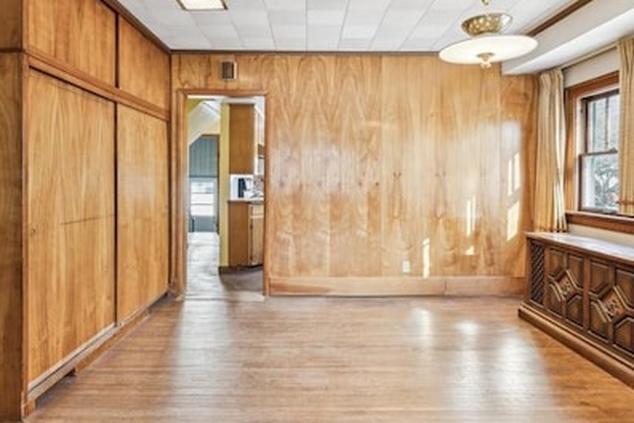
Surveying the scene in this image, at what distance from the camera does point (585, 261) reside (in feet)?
11.8

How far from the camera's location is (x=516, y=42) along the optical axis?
2744 millimetres

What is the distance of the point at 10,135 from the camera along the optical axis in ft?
8.10

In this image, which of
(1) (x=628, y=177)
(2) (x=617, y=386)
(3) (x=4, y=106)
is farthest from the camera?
(1) (x=628, y=177)

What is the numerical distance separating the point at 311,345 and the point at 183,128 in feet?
9.67

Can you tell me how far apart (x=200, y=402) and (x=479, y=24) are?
296 cm

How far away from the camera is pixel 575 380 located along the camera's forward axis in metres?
3.12

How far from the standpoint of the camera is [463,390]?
2958 mm

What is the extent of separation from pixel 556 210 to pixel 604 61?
1.55 m

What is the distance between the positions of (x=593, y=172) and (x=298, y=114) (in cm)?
323

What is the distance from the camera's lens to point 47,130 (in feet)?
9.04

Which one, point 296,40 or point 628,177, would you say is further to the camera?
point 296,40

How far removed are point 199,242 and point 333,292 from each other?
216 inches

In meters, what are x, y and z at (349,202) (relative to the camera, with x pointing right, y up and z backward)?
(0.38, 0.11, -5.26)

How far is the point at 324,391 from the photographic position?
2.93 metres

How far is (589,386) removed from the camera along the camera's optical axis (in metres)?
3.02

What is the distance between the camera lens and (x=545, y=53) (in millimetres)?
4267

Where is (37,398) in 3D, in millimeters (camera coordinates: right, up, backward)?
(-1697, -1125, -2756)

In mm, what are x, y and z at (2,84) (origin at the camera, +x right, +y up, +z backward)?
(-1757, 714, -2443)

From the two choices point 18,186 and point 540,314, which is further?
point 540,314

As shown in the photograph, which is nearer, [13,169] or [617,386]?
[13,169]

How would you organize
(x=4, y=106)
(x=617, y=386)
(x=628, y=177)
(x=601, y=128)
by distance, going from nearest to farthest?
(x=4, y=106)
(x=617, y=386)
(x=628, y=177)
(x=601, y=128)

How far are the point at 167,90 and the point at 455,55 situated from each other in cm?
338
